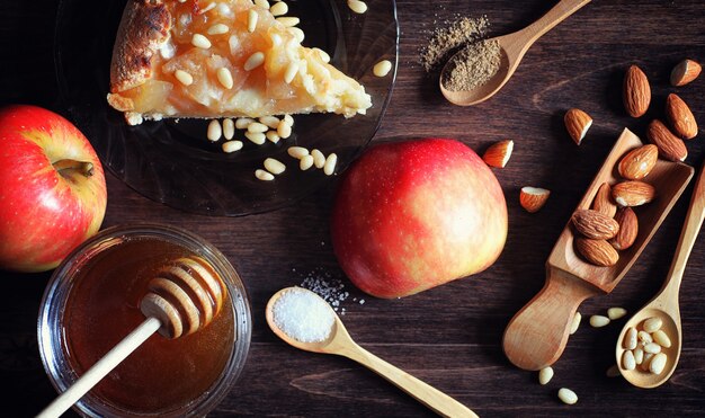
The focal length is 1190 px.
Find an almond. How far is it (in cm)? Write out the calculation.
Location: (636, 91)
Endpoints: (634, 65), (637, 116)
Size in pixels = √((637 − 634)² + (116 − 65)²) = 51 px
Actual size ≈ 2.3 cm
Depth = focal length × actual size ÷ size in pixels = 1190 × 2.3 ÷ 51 = 53.7 cm
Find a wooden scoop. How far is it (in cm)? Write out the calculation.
Location: (582, 276)
Endpoints: (515, 364), (663, 161)
Size in pixels = √((663 − 515)² + (364 − 161)²) = 251 px
Actual size ≈ 11.5 cm
Depth = focal length × actual size ÷ size in pixels = 1190 × 11.5 ÷ 251 = 54.5 cm
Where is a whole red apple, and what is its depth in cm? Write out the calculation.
Location: (417, 218)
Endpoints: (333, 245), (500, 188)
Size in pixels = √((500 − 333)² + (245 − 188)²) = 176 px
Actual size ≈ 7.7 cm
Depth = focal length × actual size ÷ size in pixels = 1190 × 7.7 ÷ 176 = 52.1 cm
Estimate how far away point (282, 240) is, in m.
0.552
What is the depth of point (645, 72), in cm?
55.1
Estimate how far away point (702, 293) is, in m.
0.555
